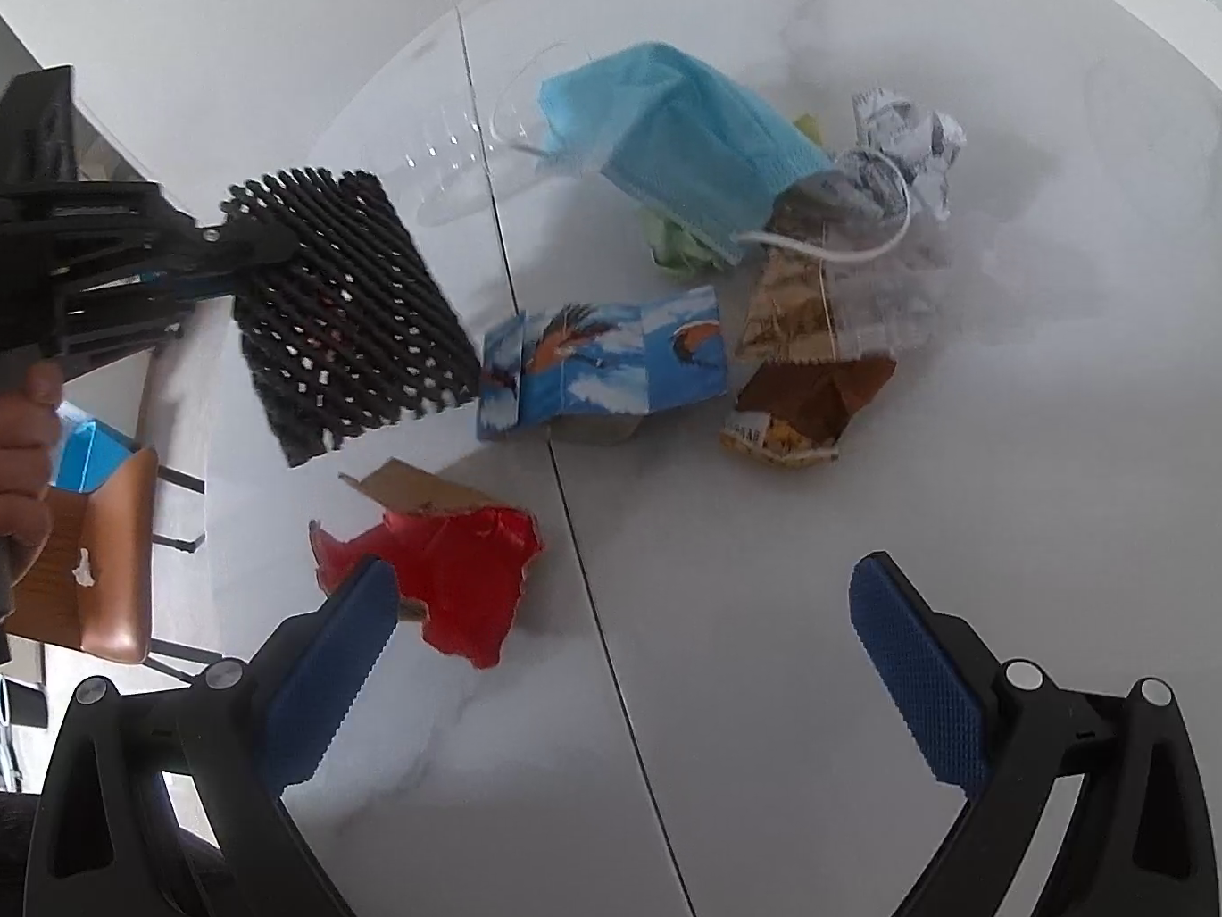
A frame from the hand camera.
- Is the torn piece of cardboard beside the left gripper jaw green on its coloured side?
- No, its coloured side is red.
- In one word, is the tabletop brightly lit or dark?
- Bright
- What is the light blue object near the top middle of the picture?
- A disposable face mask
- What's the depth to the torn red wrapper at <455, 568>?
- 7.0 inches.
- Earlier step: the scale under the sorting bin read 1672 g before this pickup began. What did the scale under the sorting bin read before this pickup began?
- The scale read 1672 g.
